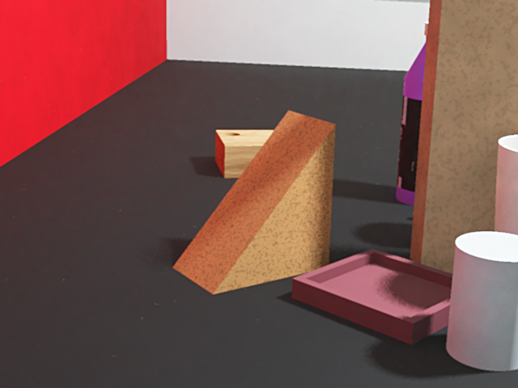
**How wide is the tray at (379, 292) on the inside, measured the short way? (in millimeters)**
85

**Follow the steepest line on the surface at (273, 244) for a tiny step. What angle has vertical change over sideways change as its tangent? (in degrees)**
90

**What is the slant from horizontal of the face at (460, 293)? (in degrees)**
90

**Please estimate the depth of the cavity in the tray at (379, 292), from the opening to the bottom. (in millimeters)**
9

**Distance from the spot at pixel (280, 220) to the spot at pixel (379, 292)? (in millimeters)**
96

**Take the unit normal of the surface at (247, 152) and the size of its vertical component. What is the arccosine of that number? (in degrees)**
90

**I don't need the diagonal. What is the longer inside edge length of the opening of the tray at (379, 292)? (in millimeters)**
97

